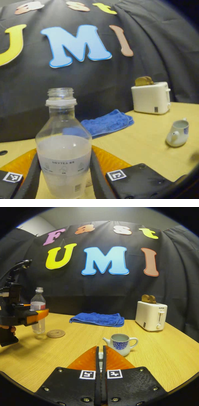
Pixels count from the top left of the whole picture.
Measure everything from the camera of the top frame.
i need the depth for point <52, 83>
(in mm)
474 mm
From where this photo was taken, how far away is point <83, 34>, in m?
0.543 m
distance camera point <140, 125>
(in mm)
488 mm
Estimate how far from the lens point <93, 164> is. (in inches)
3.7 in
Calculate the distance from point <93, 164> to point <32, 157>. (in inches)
2.7 in
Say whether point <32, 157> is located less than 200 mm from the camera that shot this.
yes
